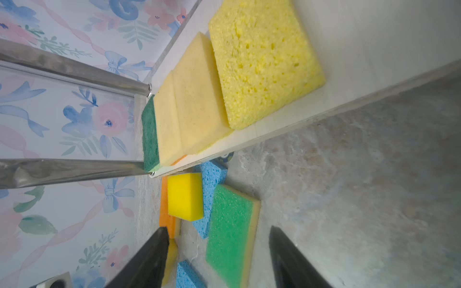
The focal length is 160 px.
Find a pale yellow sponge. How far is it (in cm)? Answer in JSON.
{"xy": [269, 69], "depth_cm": 11.9}
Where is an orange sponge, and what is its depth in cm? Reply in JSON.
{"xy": [168, 221], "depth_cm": 35.1}
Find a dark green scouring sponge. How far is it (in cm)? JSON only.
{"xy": [236, 208], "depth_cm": 21.4}
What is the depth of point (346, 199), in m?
0.14
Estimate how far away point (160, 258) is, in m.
0.08
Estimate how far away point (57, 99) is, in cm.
56.6
